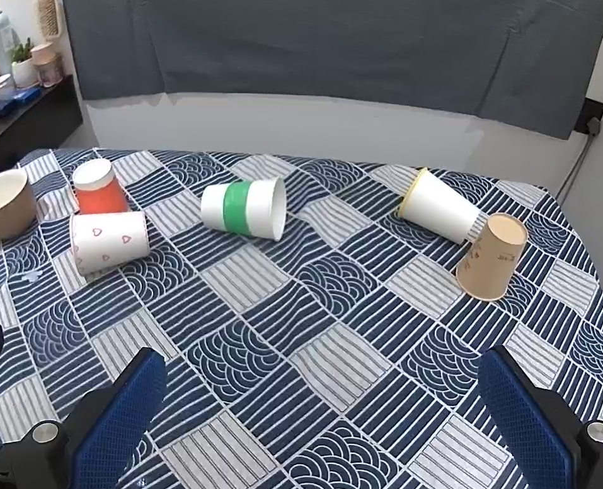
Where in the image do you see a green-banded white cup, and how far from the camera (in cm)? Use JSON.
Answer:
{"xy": [244, 208], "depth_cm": 43.2}

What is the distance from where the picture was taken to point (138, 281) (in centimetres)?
41.8

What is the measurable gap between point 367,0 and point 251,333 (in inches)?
23.35

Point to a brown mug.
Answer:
(4, 203)

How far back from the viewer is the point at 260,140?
0.839 m

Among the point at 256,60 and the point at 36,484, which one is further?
the point at 256,60

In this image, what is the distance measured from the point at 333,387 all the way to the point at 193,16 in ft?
2.261

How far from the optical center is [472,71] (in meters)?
0.661

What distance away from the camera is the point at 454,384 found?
34.0cm

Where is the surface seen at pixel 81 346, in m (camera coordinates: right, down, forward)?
(-0.232, 0.107, 0.352)

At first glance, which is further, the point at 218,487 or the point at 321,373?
the point at 321,373

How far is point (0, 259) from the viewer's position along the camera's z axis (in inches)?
16.76

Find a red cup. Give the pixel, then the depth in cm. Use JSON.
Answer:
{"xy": [99, 196], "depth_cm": 42.0}

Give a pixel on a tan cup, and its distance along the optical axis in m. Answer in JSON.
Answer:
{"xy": [493, 257], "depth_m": 0.378}

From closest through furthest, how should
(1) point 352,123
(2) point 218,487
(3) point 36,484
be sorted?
(3) point 36,484, (2) point 218,487, (1) point 352,123

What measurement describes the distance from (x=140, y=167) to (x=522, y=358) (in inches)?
23.35

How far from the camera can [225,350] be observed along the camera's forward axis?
0.363 meters

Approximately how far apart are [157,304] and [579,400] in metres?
0.473

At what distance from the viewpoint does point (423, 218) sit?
467mm

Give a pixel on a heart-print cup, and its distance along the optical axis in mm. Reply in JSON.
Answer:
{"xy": [109, 240], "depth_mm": 392}

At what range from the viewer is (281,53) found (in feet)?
2.250

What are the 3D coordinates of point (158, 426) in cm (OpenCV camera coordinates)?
(-12.8, 16.1, 30.1)
